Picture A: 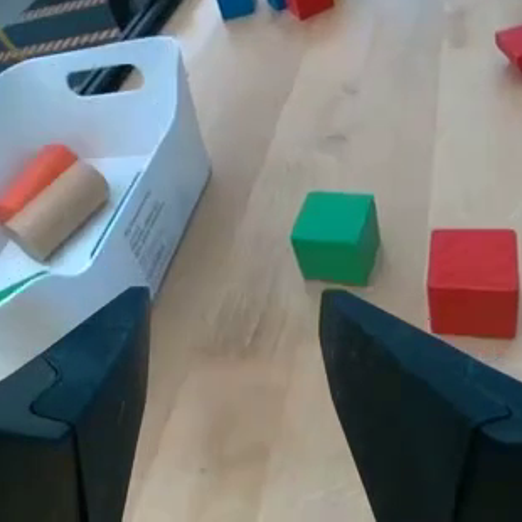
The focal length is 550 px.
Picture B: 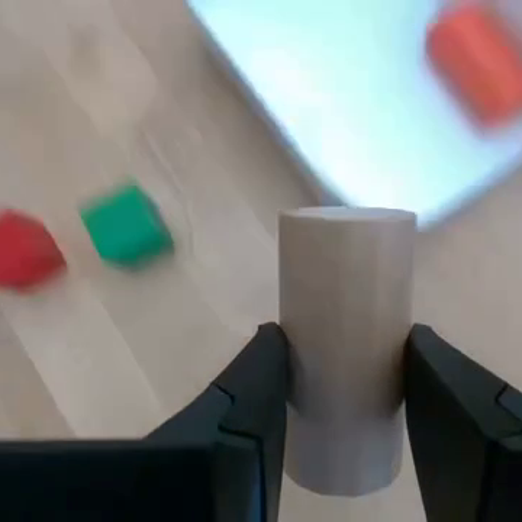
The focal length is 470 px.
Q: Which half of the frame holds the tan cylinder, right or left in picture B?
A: right
